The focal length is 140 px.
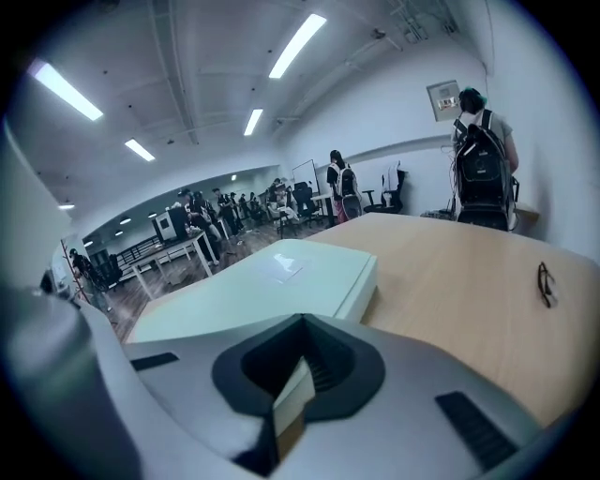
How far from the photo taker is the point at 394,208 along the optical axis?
2.05 meters

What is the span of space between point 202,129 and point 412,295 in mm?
5559

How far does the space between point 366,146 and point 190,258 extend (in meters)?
4.96

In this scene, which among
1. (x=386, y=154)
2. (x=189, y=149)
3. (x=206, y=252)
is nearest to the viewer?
(x=386, y=154)

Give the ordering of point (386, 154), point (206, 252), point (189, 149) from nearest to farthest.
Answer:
point (386, 154) → point (206, 252) → point (189, 149)

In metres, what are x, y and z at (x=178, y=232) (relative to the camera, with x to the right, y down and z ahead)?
(-1.905, -0.182, 1.791)

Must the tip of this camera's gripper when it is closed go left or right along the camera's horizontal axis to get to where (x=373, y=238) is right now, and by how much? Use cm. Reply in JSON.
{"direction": "right", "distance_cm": 23.2}

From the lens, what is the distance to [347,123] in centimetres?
233.7

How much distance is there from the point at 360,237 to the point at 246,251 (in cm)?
304.2

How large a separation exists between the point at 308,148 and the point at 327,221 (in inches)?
85.89

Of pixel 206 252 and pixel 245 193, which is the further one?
pixel 245 193

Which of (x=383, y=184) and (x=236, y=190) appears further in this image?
(x=236, y=190)

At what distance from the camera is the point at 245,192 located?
492.2cm

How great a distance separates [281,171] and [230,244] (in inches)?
134.29

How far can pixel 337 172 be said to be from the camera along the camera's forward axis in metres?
2.17

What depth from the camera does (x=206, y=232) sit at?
2.44 m

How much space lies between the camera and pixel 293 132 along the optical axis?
3.73 m

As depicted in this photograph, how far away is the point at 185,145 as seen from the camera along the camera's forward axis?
127.50 inches

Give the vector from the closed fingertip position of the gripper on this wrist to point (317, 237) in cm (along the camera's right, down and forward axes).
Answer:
(6.6, -7.5, 41.7)

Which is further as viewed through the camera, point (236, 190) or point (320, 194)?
point (236, 190)

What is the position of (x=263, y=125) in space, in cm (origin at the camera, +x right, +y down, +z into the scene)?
(-120.4, -380.8, 368.7)

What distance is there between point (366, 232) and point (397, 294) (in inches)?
12.32

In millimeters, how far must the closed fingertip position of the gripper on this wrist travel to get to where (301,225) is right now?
4102

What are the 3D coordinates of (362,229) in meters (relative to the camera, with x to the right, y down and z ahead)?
(0.230, -0.055, 0.510)

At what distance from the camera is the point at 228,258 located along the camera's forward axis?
2910mm

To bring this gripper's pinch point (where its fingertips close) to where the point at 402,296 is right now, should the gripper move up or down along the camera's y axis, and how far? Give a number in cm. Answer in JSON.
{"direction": "down", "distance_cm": 3.2}

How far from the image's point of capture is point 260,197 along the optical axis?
5163 mm
